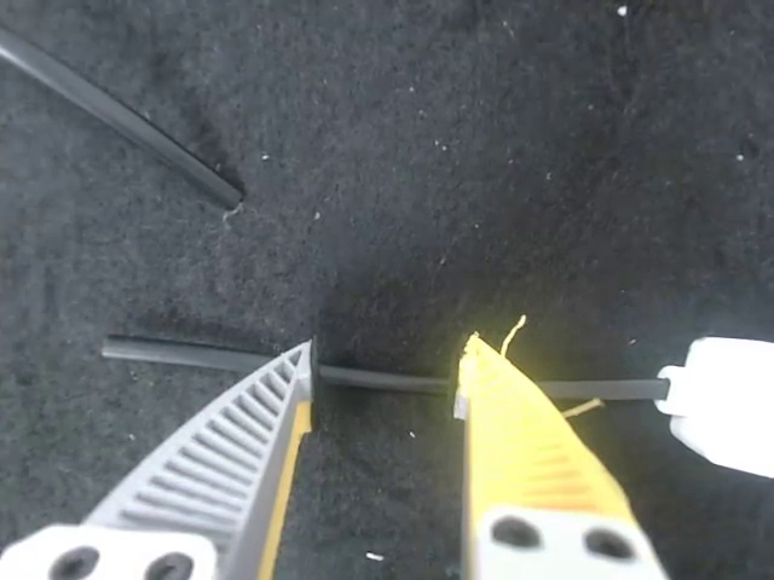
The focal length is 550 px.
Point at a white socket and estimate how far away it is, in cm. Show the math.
Position in the image: (726, 405)
Opposite edges: (714, 337), (714, 463)
Size in pixels = 463 - 337 = 126 px
True size: about 3.0 cm
Depth = focal length * true size / size in pixels = 550 * 3.0 / 126 = 13.1 cm
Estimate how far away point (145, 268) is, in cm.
13.0
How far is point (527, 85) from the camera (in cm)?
13.7
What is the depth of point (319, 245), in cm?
13.4
